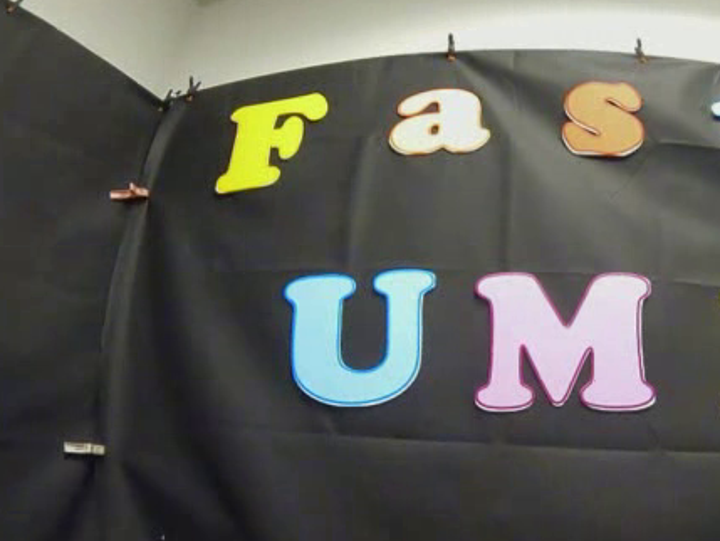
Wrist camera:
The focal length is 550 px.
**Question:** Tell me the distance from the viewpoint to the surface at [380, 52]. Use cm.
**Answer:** 163.5 centimetres from the camera.

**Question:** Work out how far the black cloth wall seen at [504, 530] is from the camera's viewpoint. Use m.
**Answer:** Maybe 0.823 metres.

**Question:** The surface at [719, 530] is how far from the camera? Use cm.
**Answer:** The camera is 70.1 centimetres from the surface at [719, 530].

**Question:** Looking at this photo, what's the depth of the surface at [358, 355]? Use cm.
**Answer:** 106.8 centimetres.

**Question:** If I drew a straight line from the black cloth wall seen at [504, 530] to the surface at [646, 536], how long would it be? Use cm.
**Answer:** Straight line: 26.0 centimetres.

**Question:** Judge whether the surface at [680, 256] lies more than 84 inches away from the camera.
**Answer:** nope

